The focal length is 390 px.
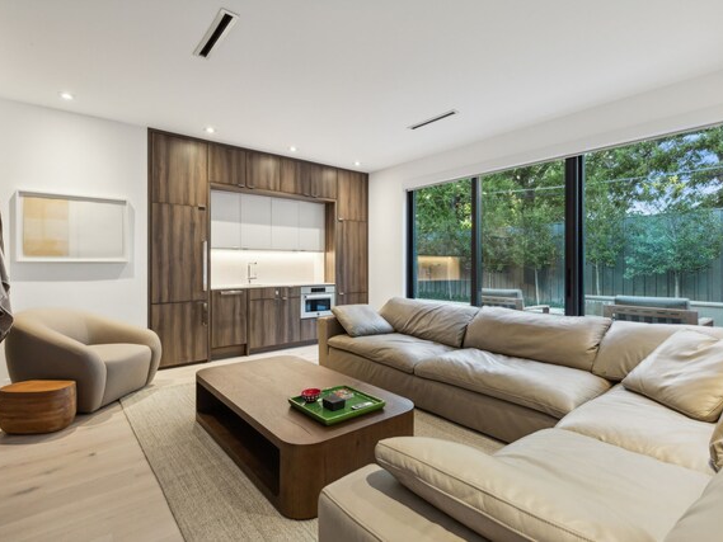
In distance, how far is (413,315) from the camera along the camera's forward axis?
4.14 meters

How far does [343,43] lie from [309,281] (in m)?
3.90

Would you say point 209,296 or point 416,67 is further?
point 209,296

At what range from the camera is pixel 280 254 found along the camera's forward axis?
575cm

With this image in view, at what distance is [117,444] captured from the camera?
2.62 meters

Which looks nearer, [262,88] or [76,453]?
[76,453]

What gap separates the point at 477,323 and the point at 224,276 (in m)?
3.42

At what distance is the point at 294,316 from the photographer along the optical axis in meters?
5.41

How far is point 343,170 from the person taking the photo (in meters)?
5.97

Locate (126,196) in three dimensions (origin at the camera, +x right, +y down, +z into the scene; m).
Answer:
(-2.50, -0.80, 4.19)

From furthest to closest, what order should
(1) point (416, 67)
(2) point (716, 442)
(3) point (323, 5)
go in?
(1) point (416, 67) > (3) point (323, 5) > (2) point (716, 442)

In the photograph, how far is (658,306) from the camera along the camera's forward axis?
329 cm

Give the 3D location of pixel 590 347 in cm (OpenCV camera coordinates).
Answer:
(163, 54, 271)

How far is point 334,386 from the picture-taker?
2.54 metres

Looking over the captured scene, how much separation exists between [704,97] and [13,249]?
6.01 meters

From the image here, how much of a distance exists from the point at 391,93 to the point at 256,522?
3.22m

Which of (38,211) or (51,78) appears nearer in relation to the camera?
(51,78)

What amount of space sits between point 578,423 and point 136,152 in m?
4.68

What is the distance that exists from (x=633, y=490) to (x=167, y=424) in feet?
9.54

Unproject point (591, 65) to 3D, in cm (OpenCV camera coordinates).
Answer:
(171, -153, 281)

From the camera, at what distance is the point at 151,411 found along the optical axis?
125 inches

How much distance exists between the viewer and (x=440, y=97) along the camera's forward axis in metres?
3.40

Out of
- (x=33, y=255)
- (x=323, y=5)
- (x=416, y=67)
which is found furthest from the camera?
(x=33, y=255)
